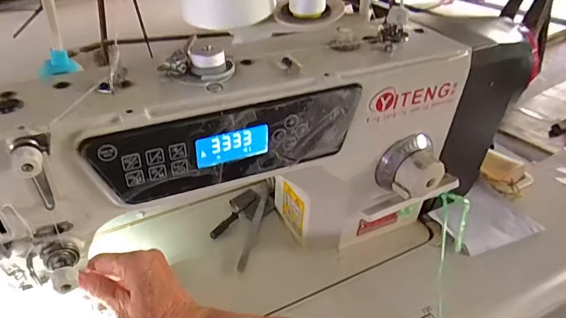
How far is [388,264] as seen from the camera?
438 mm

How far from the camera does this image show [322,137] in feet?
1.10

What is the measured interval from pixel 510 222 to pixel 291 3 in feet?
1.45

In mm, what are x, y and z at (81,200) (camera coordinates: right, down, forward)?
(-139, 29, 271)

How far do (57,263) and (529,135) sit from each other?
3.851 ft

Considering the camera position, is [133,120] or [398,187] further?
[398,187]

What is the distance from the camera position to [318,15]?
2.194ft

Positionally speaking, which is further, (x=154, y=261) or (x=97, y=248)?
(x=97, y=248)

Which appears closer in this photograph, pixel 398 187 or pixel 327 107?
pixel 327 107

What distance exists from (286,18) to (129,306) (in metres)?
0.51

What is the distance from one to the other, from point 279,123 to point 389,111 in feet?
0.36

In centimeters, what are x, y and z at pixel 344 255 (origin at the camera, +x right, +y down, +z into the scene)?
(6.6, 10.4, 44.5)

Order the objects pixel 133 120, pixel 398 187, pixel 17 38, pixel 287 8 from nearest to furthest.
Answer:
1. pixel 133 120
2. pixel 398 187
3. pixel 287 8
4. pixel 17 38

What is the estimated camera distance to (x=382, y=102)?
13.97 inches

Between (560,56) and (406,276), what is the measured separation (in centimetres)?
154.8

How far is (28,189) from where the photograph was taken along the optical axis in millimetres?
246

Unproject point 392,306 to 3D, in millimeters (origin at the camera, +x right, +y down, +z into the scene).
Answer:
(108, 146, 407)

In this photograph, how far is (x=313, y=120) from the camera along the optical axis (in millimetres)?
323

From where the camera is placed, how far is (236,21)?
0.65 m

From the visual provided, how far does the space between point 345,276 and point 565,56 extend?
157.7 centimetres

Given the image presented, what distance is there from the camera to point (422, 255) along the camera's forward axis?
450mm

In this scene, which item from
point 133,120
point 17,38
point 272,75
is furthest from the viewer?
point 17,38

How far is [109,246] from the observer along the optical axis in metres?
0.43
